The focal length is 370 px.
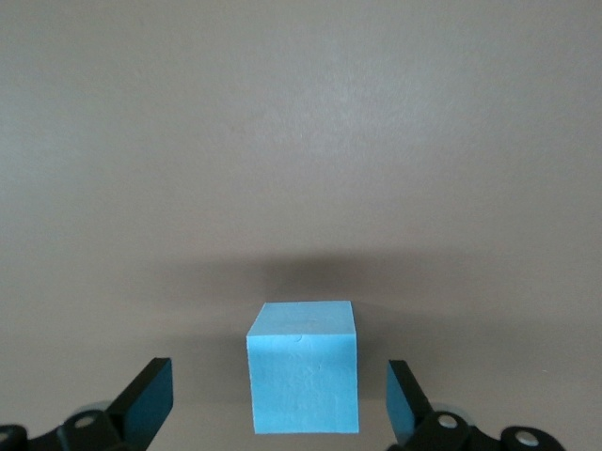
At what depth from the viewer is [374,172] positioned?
23.6cm

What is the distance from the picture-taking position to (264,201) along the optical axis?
0.24 metres

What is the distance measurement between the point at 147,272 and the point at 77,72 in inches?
5.51

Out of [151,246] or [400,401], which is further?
[151,246]

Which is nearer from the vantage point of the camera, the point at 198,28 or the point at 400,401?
the point at 400,401

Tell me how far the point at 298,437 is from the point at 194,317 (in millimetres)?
119

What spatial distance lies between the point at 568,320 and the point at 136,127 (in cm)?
31.7

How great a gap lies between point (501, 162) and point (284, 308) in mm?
167

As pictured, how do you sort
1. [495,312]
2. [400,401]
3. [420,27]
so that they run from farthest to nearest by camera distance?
[495,312], [420,27], [400,401]

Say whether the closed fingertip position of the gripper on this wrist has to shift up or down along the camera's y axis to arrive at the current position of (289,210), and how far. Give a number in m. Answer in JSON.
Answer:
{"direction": "up", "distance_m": 0.075}

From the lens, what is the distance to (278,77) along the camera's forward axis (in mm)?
230

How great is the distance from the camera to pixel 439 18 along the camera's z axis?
0.22m

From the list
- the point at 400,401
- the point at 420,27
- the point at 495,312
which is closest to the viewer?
the point at 400,401

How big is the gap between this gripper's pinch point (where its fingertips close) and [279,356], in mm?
19

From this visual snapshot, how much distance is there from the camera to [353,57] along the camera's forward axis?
225 mm

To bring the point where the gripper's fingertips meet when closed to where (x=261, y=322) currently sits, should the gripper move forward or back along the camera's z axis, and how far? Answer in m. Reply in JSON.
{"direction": "forward", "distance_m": 0.041}

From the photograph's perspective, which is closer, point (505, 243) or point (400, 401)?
point (400, 401)

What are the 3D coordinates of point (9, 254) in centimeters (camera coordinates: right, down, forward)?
(-21.3, 1.8, 26.2)

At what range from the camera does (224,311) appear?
258 mm

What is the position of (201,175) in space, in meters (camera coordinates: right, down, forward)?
(-0.068, -0.036, 0.243)

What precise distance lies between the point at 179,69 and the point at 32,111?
10.6cm

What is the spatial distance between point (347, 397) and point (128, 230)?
18.1 cm

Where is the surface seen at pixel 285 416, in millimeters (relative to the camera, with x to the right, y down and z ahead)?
(-10, 96, 187)

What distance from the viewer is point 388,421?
263 millimetres

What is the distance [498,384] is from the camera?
0.25 metres

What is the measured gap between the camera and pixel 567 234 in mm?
234

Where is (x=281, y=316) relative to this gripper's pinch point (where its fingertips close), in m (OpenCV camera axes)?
(-0.003, -0.011, 0.053)
